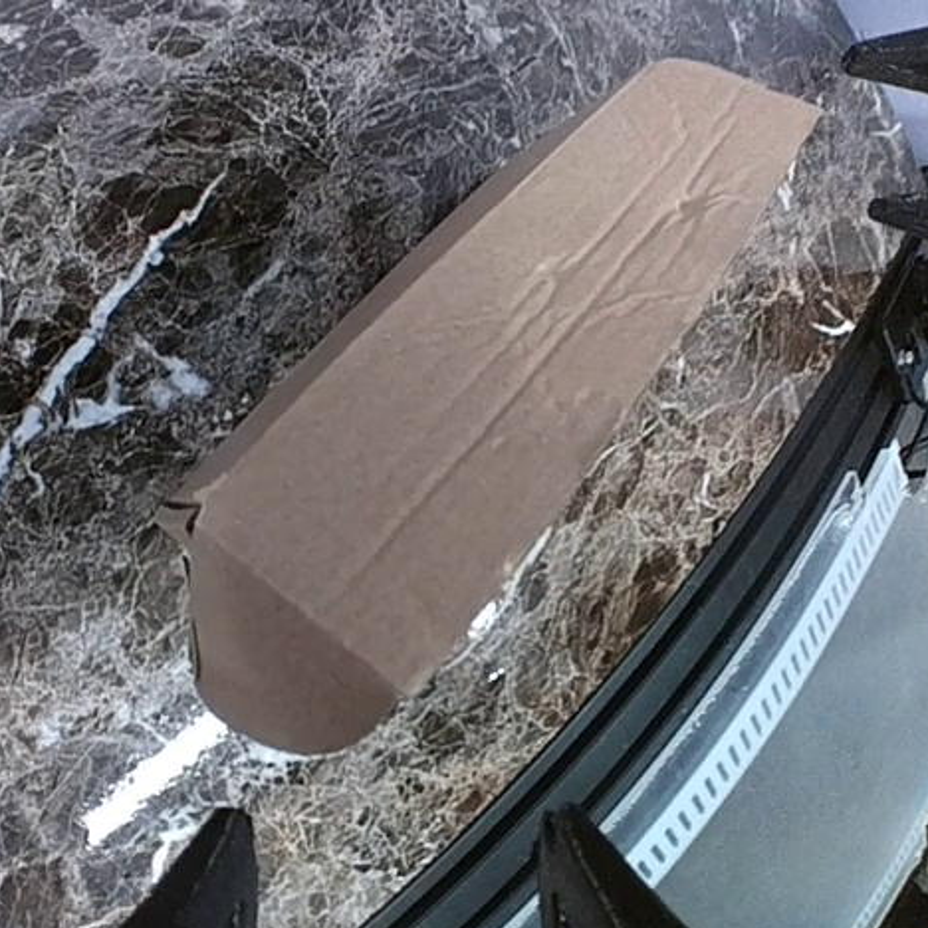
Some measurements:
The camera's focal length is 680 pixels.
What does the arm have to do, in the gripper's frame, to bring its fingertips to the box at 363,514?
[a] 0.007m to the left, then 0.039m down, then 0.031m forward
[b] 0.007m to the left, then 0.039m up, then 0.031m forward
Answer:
[b]
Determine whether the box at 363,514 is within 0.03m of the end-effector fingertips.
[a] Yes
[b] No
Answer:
[b]
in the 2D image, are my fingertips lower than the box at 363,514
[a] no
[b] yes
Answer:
[b]
